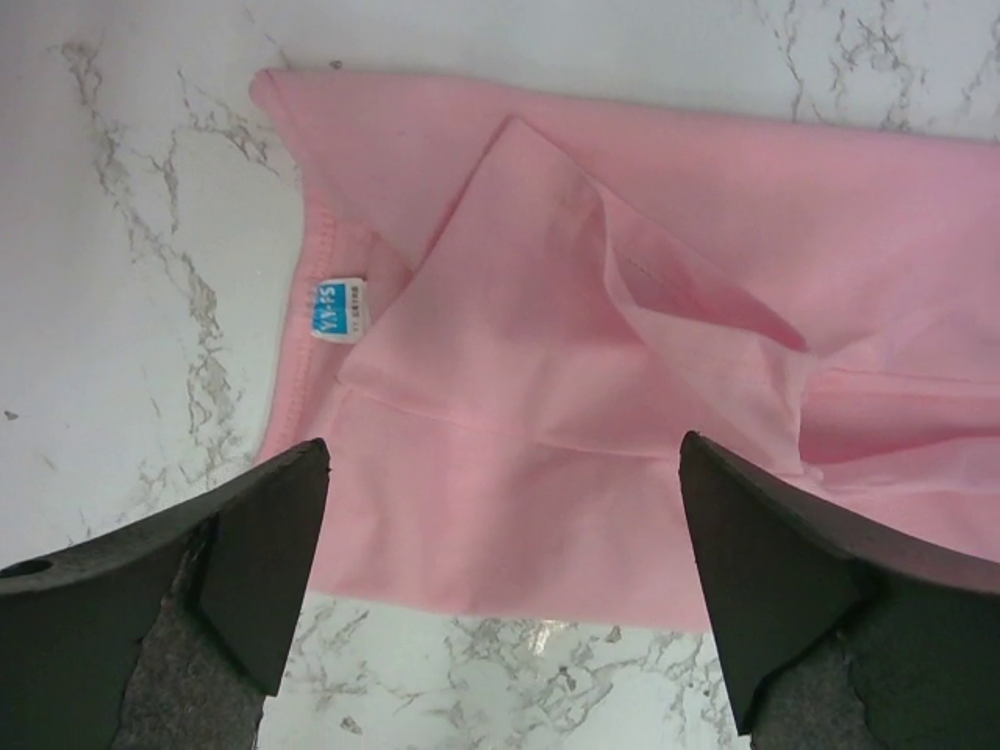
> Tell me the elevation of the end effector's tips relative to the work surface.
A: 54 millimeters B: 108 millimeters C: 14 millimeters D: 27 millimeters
B
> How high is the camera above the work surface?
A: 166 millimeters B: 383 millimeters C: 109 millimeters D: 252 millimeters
D
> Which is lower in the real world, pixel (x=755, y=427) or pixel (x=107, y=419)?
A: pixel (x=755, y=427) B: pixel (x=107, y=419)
B
